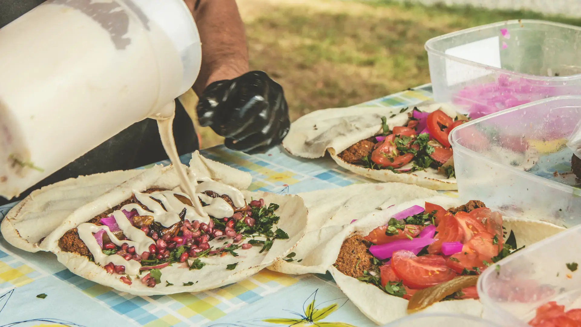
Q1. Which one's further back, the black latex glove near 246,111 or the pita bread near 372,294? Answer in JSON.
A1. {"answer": "black latex glove"}

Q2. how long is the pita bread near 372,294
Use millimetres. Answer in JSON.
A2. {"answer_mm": 265}

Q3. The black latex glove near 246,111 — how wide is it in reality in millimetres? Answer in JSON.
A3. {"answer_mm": 98}

